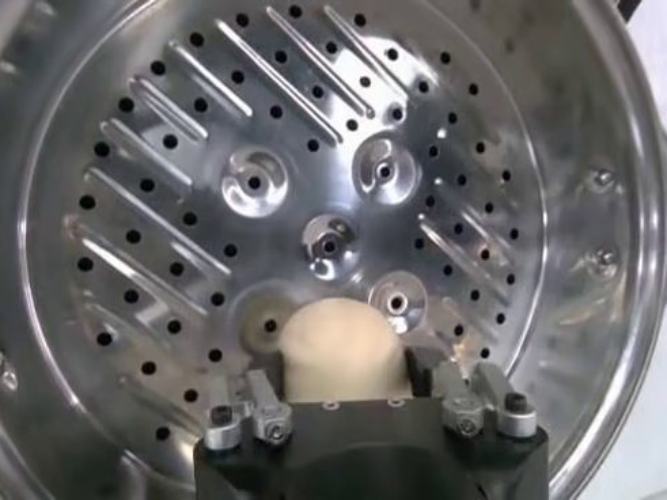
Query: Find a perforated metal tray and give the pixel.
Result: (226, 177)
